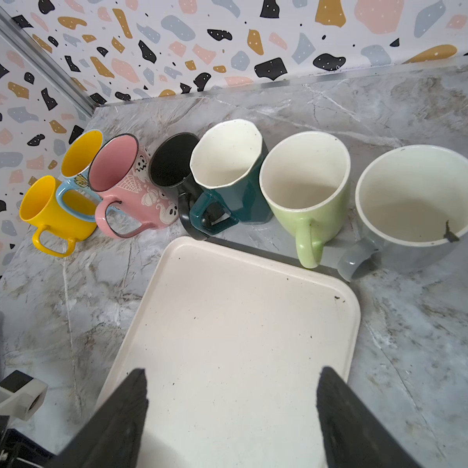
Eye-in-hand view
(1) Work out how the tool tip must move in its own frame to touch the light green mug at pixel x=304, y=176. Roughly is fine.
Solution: 8cm to the right, 1cm up, 22cm forward
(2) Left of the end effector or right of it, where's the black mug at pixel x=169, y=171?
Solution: left
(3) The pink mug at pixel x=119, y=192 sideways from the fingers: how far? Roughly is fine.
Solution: 14cm to the left
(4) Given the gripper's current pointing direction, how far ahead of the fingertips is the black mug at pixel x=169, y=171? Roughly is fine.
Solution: approx. 31cm
